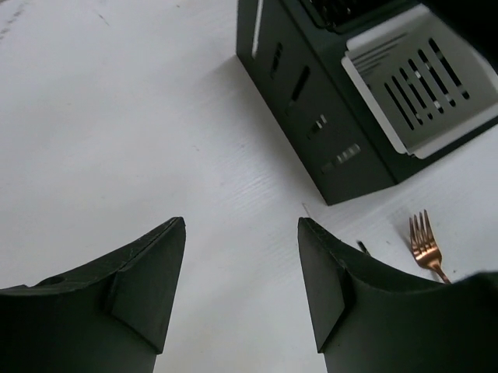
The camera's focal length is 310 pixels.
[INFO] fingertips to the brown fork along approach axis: 0.060m
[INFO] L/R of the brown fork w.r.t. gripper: Right
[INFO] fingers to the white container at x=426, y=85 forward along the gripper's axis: 0.137m
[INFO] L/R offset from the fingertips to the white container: 0.147m right
